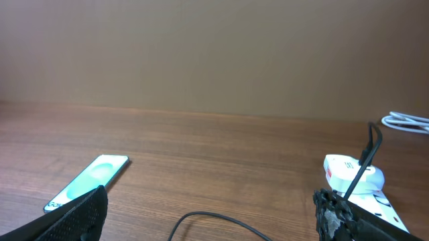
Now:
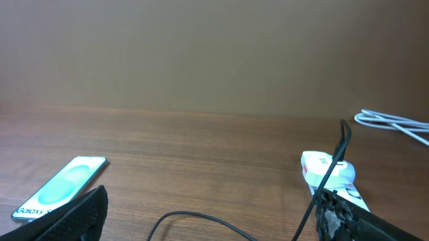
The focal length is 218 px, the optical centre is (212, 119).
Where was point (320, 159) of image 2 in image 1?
[346, 163]
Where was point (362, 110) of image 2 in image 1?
[390, 113]
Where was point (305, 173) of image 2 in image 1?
[329, 177]
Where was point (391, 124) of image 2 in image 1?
[423, 128]
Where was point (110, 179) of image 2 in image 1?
[132, 178]
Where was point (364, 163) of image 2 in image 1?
[394, 168]
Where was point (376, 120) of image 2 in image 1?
[406, 123]
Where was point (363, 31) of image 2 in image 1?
[393, 29]
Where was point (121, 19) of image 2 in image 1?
[144, 22]
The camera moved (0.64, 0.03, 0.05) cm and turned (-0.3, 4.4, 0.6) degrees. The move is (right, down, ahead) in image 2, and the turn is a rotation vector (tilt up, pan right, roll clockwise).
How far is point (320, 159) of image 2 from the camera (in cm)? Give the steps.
Same point in image 1: (346, 163)
Lens distortion: small
Corrected for the turn = (346, 163) rotated by (0.3, -4.4, -0.6) degrees = (324, 159)
Parallax in x = 324 - 320 = 4 px, too small to triangulate
Estimated depth ≈ 33.7 cm
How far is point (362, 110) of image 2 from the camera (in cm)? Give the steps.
Same point in image 1: (390, 113)
Lens distortion: small
Corrected for the turn = (390, 113) rotated by (0.3, -4.4, -0.6) degrees = (364, 111)
Parallax in x = 364 - 362 = 2 px, too small to triangulate
Estimated depth ≈ 59.3 cm
